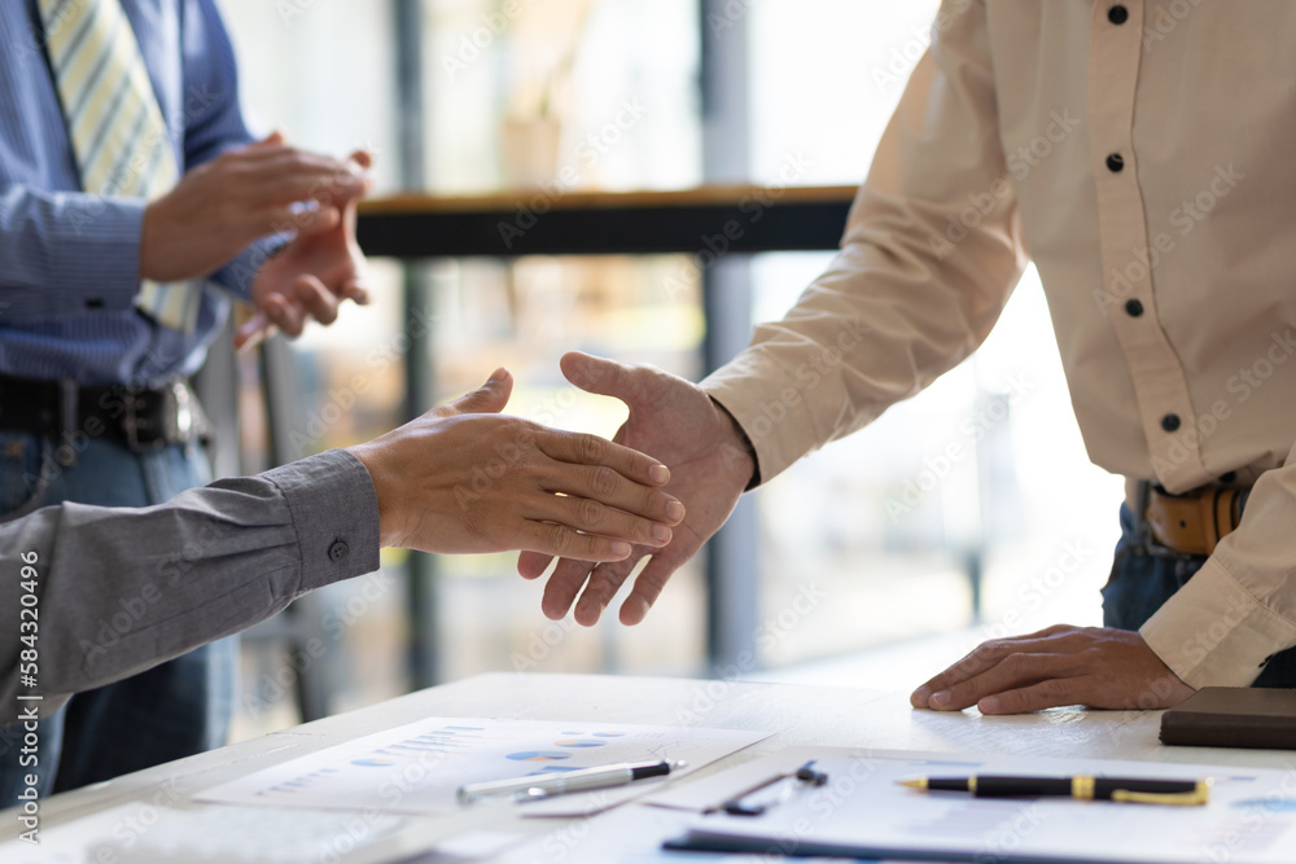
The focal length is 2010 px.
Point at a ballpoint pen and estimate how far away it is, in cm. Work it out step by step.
Location: (1073, 788)
Edges: (902, 783), (1208, 793)
Span in pixels = sqrt((1208 - 902)^2 + (793 - 783)^2) = 306 px
Physical span: about 13.1 cm
Distance = focal length * physical span / span in pixels = 2010 * 13.1 / 306 = 86.0 cm
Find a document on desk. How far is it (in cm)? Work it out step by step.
Location: (471, 761)
Edges: (198, 795), (770, 733)
Span in pixels = sqrt((770 - 198)^2 + (795 - 733)^2) = 575 px
Physical span: about 27.4 cm
Distance = focal length * physical span / span in pixels = 2010 * 27.4 / 575 = 95.8 cm
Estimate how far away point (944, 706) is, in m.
1.054
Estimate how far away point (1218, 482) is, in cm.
118.2
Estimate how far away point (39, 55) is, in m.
1.416
